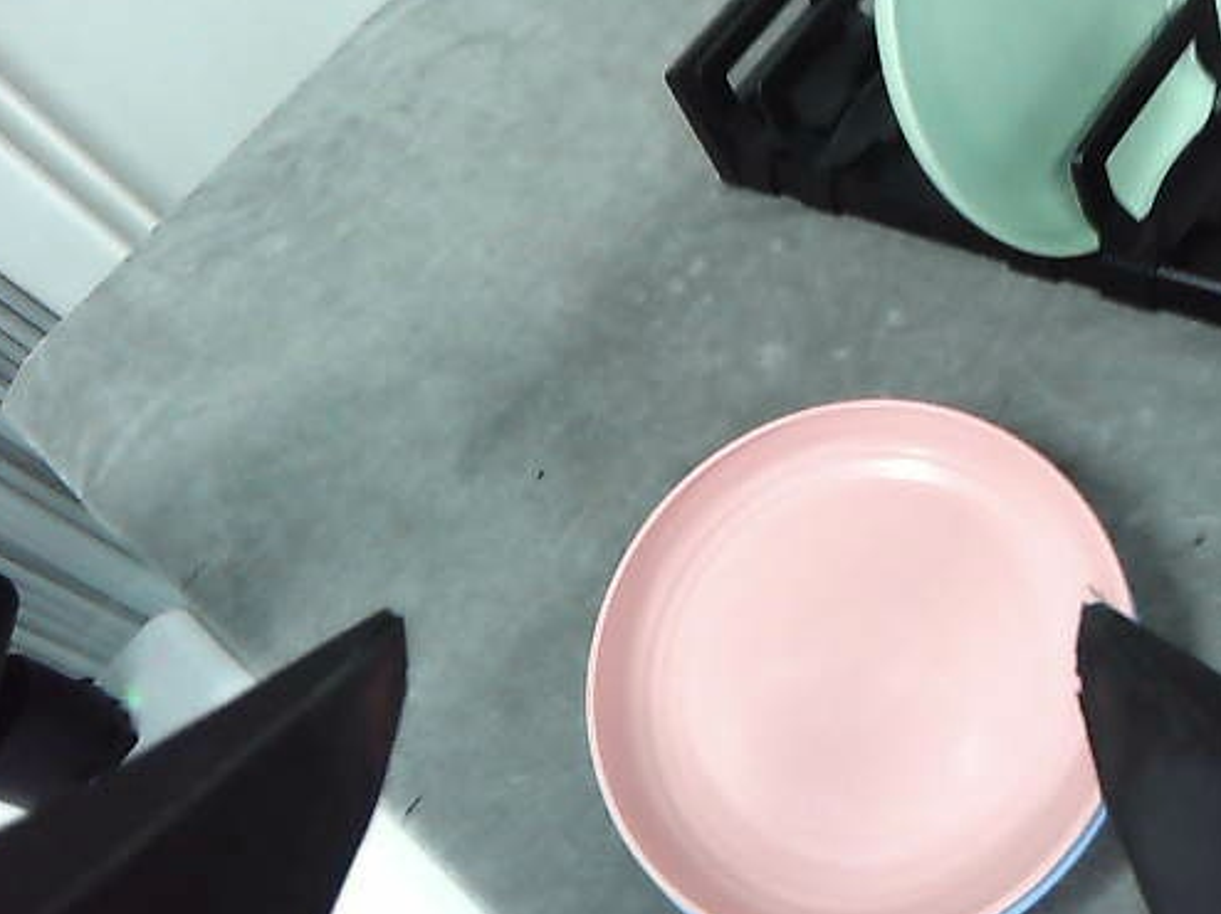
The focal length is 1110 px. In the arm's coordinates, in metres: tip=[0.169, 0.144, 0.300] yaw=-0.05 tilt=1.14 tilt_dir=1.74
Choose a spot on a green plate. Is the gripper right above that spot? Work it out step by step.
Green plate: at (1049, 11)
Spot straight below the gripper: below the picture
Gap right in the picture ≈ 0.056 m
Gap up in the picture ≈ 0.359 m
Picture right, in the arm's axes = (cos(yaw), sin(yaw)) = (cos(-0.05), sin(-0.05)) = (0.999, -0.050)
Picture up, in the arm's axes = (-sin(yaw), cos(yaw)) = (0.050, 0.999)
Move = gap right * picture right + gap up * picture up = 0.056 * (0.999, -0.050) + 0.359 * (0.050, 0.999) = (0.074, 0.356) m
New position = tip + move = (0.169, 0.144) + (0.074, 0.356) = (0.243, 0.500) m
Distance to move = sqrt(0.074^2 + 0.356^2) = 0.364 m
Lined up (within 0.02 m)? 0.364 >= 0.02, so no
